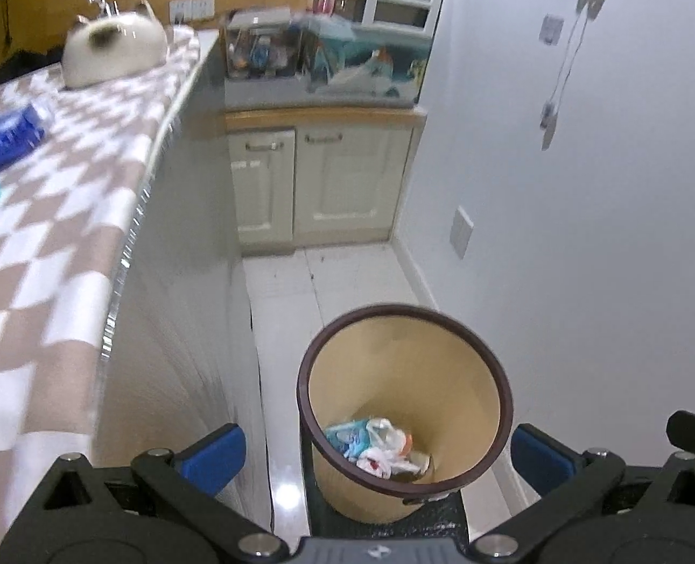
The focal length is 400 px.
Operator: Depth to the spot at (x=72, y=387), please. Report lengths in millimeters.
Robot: 121 mm
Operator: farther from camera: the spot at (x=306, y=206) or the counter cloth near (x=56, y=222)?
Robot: The spot at (x=306, y=206)
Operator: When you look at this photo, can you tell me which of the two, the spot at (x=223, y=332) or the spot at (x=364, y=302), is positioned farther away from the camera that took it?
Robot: The spot at (x=364, y=302)
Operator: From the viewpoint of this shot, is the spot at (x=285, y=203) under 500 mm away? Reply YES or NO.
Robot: NO
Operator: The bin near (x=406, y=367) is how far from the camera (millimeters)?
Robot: 569 mm
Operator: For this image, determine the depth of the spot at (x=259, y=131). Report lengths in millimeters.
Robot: 1027 mm
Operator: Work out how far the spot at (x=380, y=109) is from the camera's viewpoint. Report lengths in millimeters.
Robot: 1080 mm
